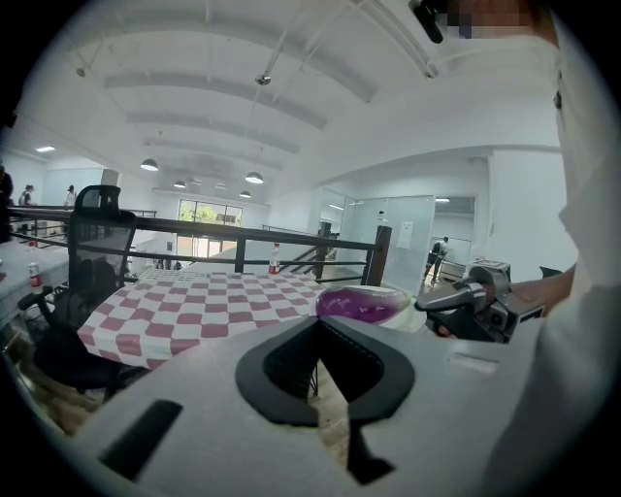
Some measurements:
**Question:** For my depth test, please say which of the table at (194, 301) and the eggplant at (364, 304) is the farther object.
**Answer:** table

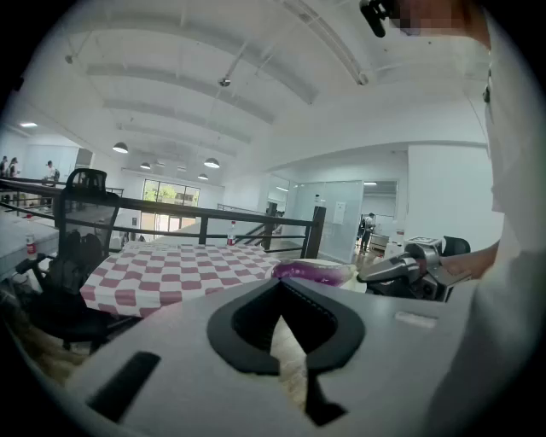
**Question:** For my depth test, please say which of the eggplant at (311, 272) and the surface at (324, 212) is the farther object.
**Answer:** surface at (324, 212)

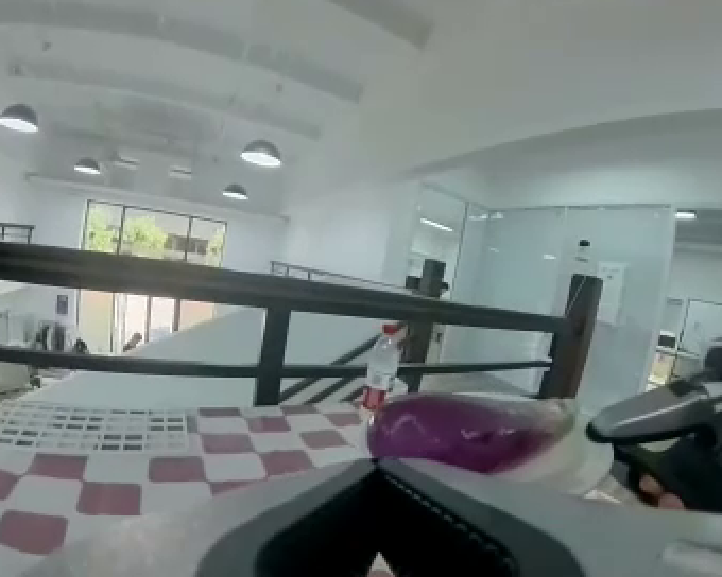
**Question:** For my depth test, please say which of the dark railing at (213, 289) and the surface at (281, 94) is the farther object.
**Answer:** surface at (281, 94)

